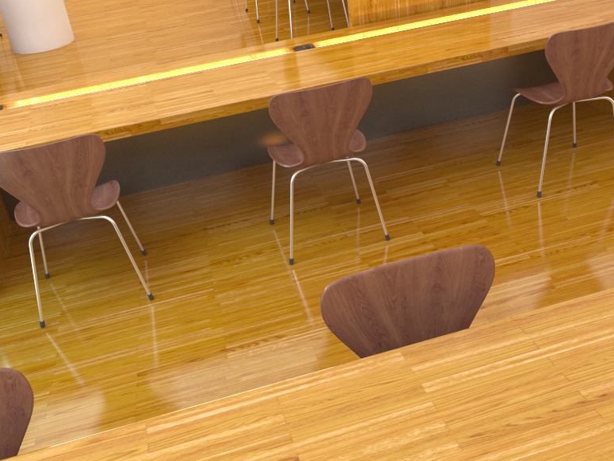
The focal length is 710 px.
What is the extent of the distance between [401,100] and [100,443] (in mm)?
2849

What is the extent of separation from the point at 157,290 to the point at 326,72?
3.70ft

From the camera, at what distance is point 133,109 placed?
2.83 metres

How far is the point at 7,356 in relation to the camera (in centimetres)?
253

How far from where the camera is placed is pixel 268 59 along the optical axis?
3212mm

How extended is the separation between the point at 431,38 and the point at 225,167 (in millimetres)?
1217

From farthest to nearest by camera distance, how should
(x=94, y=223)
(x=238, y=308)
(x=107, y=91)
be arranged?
(x=94, y=223) → (x=107, y=91) → (x=238, y=308)

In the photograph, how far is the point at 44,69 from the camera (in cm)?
445

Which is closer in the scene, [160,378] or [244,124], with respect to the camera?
[160,378]

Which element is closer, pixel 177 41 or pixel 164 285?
pixel 164 285

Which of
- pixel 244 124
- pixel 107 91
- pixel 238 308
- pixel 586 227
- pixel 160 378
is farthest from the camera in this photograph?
pixel 244 124

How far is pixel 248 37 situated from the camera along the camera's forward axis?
14.9ft

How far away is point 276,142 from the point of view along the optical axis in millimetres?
3667

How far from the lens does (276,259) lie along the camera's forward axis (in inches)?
113

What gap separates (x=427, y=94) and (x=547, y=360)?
267 cm

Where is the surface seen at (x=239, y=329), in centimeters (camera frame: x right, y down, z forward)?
(-24, 35, 249)

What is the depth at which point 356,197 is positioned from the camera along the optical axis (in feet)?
10.7

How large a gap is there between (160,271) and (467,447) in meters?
1.96

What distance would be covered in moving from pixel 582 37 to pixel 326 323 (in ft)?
6.20

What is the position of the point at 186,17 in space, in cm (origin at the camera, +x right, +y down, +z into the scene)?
(-89, -157, 524)

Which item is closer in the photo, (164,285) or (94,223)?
(164,285)

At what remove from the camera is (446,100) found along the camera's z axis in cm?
382

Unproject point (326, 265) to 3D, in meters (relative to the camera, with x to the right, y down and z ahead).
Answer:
(0.08, 0.14, 2.78)
